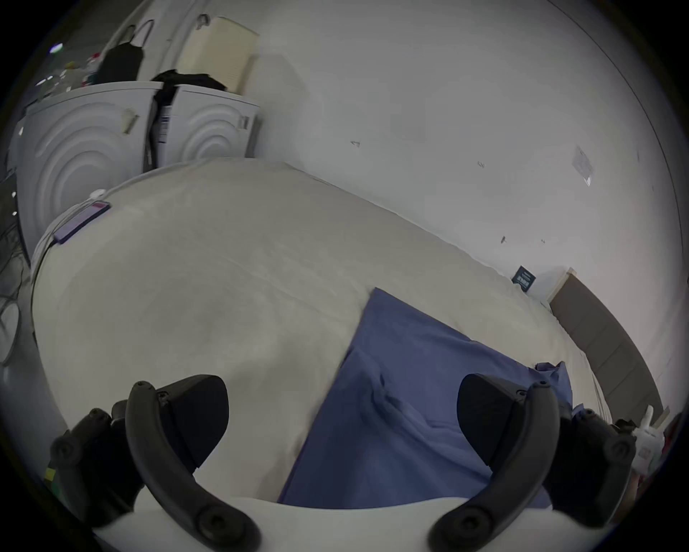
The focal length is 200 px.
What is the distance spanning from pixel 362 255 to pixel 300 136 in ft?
3.353

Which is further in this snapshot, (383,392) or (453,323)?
(453,323)

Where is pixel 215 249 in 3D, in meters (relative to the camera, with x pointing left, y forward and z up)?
(0.206, 0.283, 0.044)

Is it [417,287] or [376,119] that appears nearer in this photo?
[417,287]

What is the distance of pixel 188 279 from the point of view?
0.219 meters

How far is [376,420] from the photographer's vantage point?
6.68 inches

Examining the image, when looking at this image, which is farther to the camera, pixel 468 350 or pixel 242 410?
pixel 468 350

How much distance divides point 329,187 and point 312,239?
0.578m

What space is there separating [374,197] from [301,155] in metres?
0.511

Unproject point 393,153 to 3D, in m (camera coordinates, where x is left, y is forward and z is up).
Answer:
(-0.256, 0.936, 0.650)

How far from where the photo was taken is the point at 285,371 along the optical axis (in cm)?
18.4

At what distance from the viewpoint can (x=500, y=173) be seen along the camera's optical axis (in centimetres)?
79.7

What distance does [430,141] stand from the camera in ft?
2.776

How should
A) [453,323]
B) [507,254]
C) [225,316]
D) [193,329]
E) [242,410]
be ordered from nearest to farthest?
[242,410], [193,329], [225,316], [453,323], [507,254]

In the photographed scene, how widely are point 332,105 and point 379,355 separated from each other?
1.238 meters

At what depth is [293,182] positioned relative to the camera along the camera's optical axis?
28.70 inches

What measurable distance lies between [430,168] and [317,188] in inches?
24.21

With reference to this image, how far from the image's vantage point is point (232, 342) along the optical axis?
18.6 centimetres

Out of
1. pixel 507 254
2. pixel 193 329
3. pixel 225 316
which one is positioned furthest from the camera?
pixel 507 254

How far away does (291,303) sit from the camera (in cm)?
25.9

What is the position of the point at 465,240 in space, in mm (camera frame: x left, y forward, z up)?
(-695, 1034, 211)

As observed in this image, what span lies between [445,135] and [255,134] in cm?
113.2

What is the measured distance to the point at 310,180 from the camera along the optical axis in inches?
33.78
